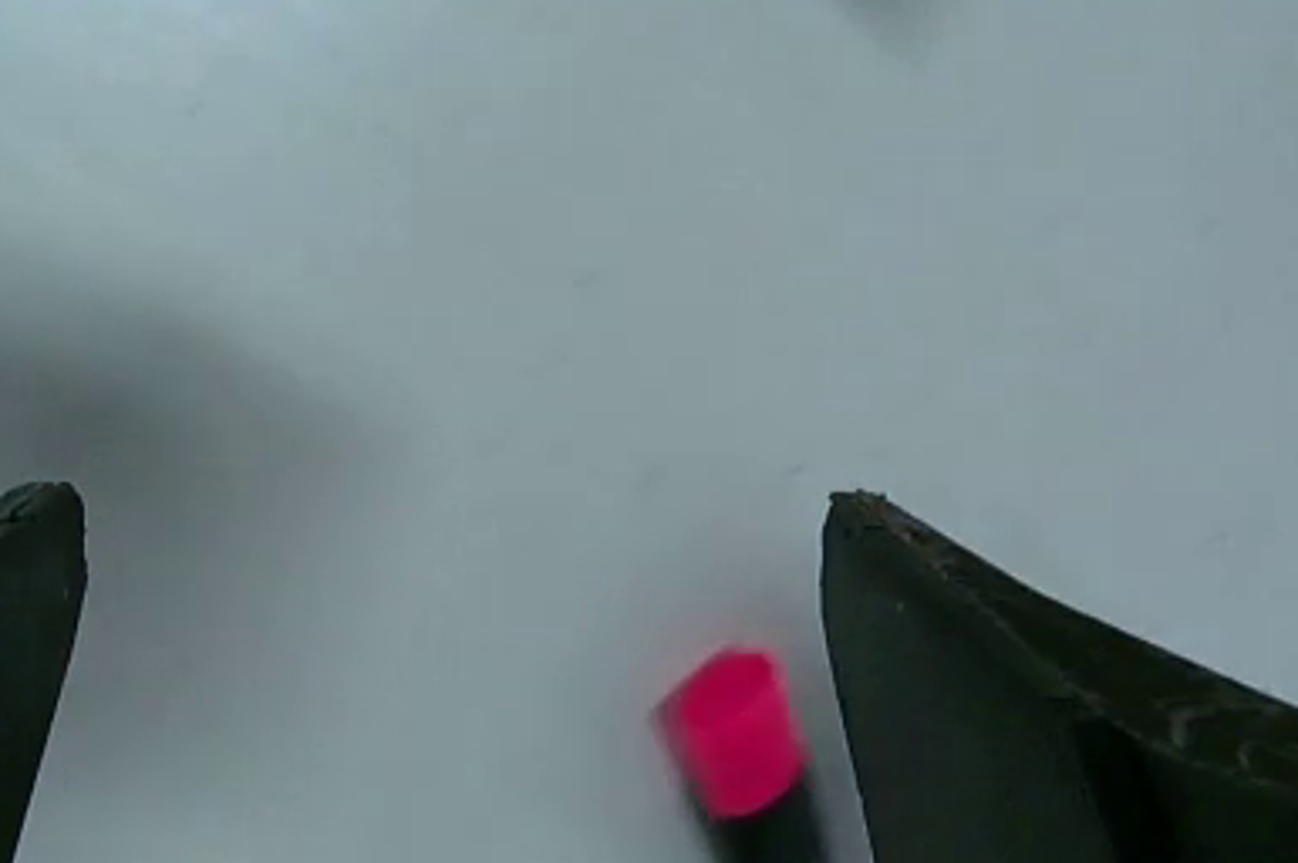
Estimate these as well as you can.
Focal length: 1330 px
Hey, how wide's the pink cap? about 29mm
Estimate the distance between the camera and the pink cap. about 287mm
